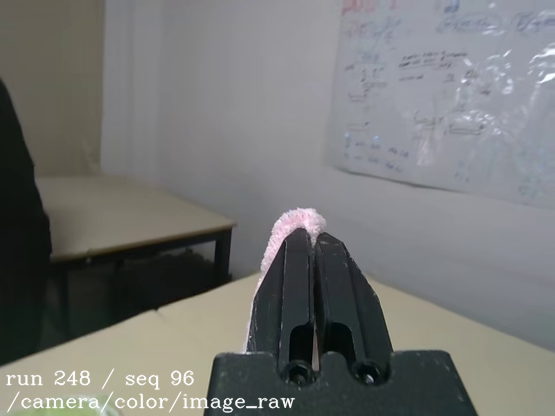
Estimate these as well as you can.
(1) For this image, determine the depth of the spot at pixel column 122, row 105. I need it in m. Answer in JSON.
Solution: {"estimate_m": 2.2}
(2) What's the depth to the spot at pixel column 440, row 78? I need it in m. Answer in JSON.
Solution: {"estimate_m": 1.1}
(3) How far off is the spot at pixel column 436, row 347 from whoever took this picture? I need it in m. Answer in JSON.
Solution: {"estimate_m": 0.7}
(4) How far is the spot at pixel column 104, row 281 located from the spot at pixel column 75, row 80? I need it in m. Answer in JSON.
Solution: {"estimate_m": 1.2}
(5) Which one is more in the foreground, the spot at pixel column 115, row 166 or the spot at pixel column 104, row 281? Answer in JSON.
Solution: {"estimate": "spot at pixel column 104, row 281"}
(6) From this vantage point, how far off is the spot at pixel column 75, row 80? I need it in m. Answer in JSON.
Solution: {"estimate_m": 2.0}
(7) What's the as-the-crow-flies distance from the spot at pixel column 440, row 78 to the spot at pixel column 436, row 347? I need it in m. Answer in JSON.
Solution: {"estimate_m": 0.9}
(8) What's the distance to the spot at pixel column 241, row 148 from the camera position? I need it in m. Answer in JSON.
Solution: {"estimate_m": 1.8}
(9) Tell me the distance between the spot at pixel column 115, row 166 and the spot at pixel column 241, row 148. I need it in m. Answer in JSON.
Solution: {"estimate_m": 1.0}
